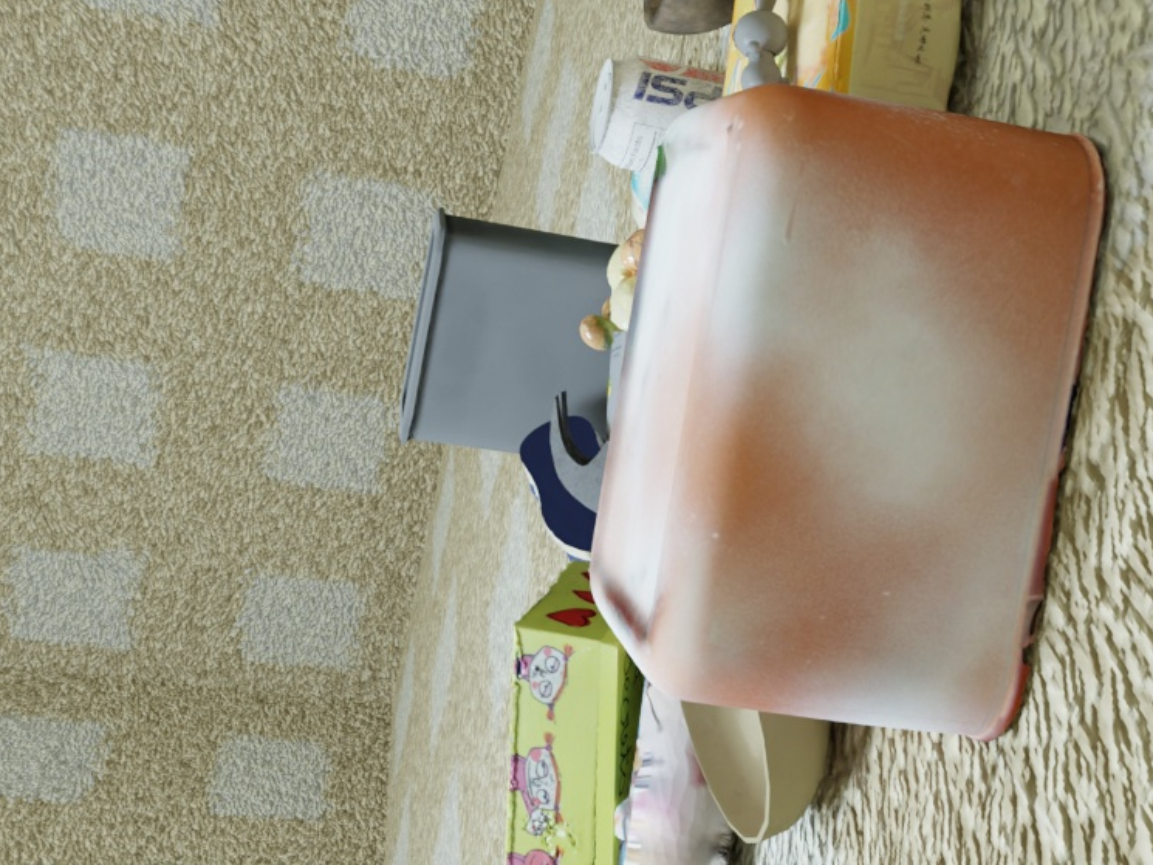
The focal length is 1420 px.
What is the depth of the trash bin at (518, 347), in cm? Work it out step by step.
Endpoints: (508, 225), (508, 453)
Physical size: about 19.6 cm
Size in the image = 453 - 225 = 228 px
Distance = focal length * physical size / size in the image = 1420 * 19.6 / 228 = 122.1 cm
